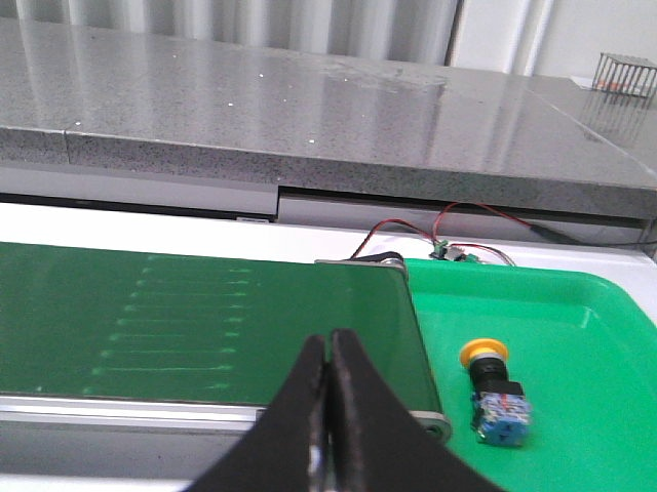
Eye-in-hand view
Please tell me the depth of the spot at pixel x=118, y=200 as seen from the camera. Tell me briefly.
Along the camera's viewing axis, the spot at pixel x=118, y=200 is 0.582 m out.
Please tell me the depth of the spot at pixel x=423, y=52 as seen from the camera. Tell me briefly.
Along the camera's viewing axis, the spot at pixel x=423, y=52 is 1.065 m out.
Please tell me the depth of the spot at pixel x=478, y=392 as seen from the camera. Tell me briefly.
Along the camera's viewing axis, the spot at pixel x=478, y=392 is 0.368 m out.
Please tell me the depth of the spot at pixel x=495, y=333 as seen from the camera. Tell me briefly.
Along the camera's viewing axis, the spot at pixel x=495, y=333 is 0.461 m out.
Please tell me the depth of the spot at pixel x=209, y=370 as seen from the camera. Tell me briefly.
Along the camera's viewing axis, the spot at pixel x=209, y=370 is 0.308 m out.
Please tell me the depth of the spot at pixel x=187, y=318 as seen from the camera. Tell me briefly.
Along the camera's viewing axis, the spot at pixel x=187, y=318 is 0.344 m out.
